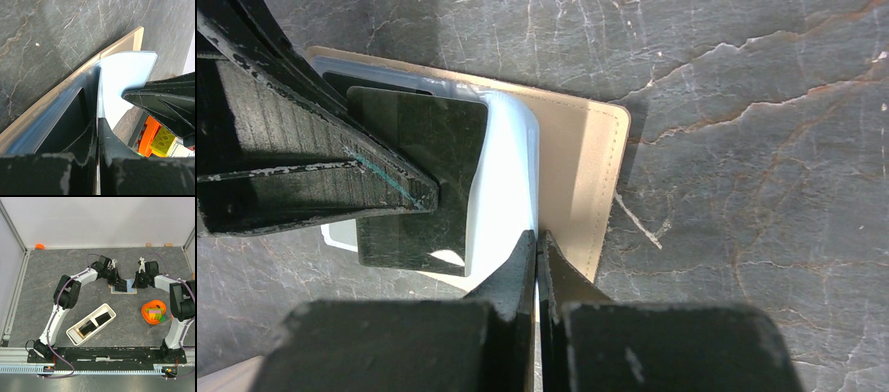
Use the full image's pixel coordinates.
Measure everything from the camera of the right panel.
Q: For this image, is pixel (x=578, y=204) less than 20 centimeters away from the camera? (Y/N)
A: Y.
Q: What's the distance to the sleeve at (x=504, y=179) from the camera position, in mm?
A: Somewhere near 151 millimeters.
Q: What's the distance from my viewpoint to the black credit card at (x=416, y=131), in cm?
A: Its depth is about 15 centimeters.
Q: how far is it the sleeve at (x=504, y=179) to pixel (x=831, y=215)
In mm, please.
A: Best guess: 118 millimeters.
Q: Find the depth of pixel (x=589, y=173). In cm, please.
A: I'd estimate 14 centimeters.
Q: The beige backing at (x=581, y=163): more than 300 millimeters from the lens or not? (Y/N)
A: N.
